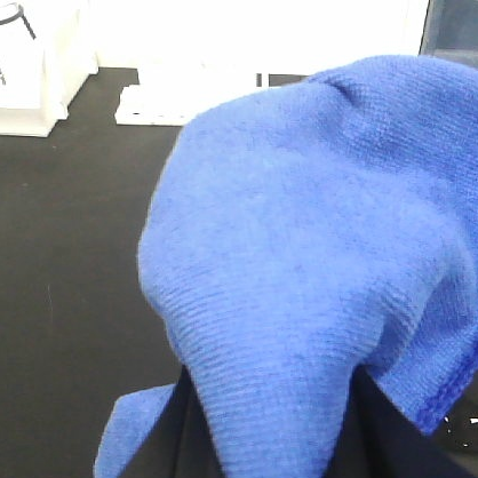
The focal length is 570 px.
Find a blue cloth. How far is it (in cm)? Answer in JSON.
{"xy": [342, 217], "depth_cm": 11.2}
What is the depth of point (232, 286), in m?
0.101
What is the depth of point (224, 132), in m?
0.116
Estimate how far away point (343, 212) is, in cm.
11.2
